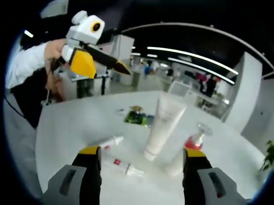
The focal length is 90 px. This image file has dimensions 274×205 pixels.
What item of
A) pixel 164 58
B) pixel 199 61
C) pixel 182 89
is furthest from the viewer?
pixel 164 58

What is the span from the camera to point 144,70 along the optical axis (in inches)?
118.62

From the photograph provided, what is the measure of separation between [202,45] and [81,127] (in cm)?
410.3

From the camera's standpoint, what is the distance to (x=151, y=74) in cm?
285.2

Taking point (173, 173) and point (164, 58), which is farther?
point (164, 58)

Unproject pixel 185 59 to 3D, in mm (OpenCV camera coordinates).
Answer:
(2009, -2189, 3507)

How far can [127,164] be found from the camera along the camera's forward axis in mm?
186

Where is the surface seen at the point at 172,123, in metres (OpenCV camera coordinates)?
(0.062, 0.034, 0.177)

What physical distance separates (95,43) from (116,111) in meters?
0.332

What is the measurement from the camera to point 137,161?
224mm

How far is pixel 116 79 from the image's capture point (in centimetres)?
373.6

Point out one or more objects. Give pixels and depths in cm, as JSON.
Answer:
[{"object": "small tubes", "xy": [107, 142], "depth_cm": 23.3}, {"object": "tall white tube", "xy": [163, 125], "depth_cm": 18.7}]

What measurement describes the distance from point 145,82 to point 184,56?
8.264 feet

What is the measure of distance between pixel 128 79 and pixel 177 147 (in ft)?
11.337

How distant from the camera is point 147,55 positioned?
13.576 ft

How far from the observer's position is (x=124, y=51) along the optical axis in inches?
134.55

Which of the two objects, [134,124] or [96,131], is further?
[134,124]

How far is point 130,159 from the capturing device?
22.6 centimetres
